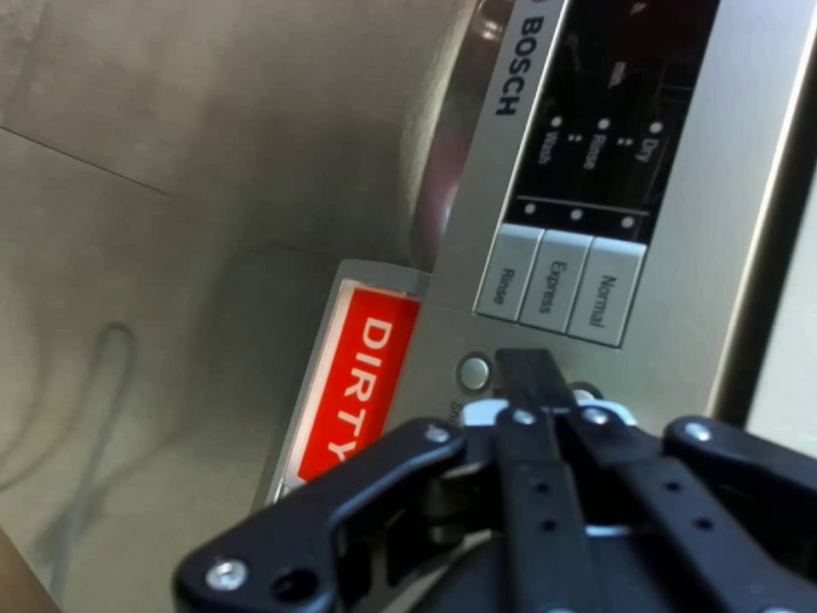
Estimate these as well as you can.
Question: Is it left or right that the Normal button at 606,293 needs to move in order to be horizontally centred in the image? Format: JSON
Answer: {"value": "left"}

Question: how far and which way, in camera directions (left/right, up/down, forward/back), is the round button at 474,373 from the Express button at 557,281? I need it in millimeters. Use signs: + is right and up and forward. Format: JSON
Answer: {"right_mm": -24, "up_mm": -28, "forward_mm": 9}

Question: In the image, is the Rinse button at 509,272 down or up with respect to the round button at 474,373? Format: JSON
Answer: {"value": "up"}

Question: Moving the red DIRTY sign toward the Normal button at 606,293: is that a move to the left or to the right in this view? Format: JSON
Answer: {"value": "right"}

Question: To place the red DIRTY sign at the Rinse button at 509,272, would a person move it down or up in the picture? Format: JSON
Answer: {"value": "up"}

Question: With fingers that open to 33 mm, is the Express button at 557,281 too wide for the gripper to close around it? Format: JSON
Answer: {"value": false}

